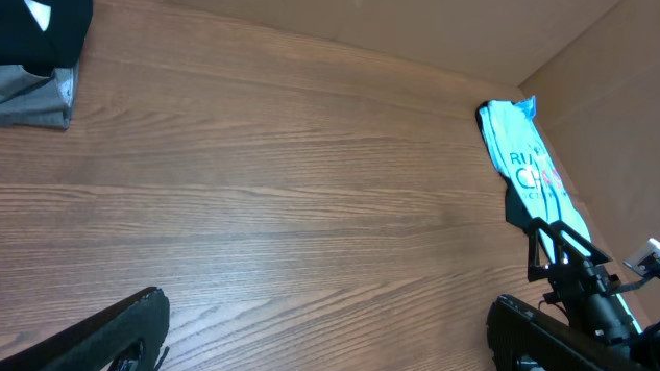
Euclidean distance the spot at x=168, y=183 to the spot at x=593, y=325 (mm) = 551
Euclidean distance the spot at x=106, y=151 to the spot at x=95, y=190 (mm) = 57
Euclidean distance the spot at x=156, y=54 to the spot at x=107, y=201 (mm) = 264
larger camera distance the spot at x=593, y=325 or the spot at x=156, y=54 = spot at x=156, y=54
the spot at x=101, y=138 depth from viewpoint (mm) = 443
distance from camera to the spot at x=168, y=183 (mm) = 454
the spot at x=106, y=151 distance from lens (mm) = 439
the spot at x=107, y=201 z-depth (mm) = 411
